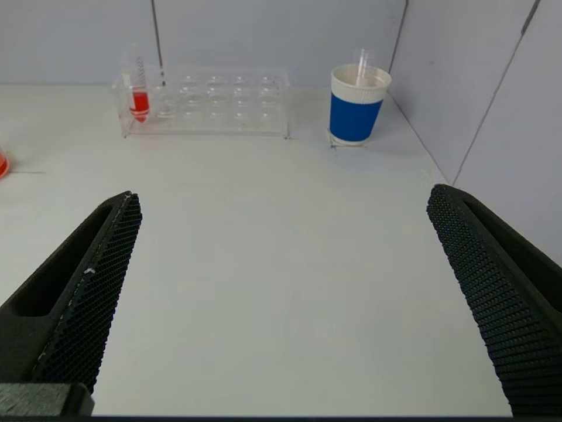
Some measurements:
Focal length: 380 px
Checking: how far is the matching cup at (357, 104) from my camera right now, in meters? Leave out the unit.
0.494
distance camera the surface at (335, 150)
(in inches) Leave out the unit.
21.0
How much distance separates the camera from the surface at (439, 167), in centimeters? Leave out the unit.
51.8
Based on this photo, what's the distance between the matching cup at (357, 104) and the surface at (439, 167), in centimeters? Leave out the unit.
13.9
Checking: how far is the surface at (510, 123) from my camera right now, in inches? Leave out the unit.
15.3
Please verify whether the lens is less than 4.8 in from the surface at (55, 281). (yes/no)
Yes.
